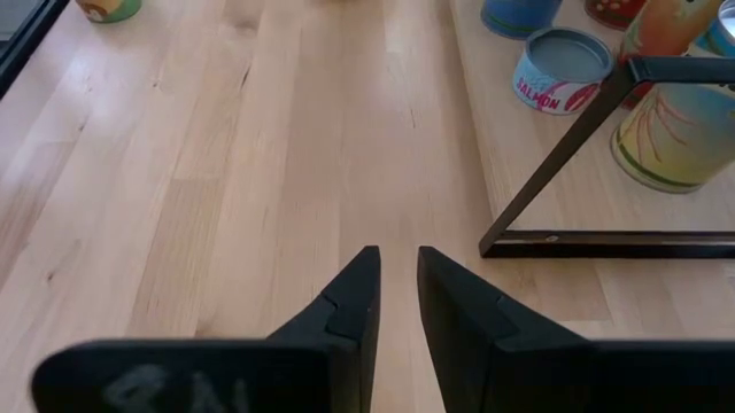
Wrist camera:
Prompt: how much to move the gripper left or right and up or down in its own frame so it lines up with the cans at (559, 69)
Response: 138 millimetres right; 55 millimetres up.

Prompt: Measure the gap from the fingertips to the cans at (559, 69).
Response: 257 millimetres.

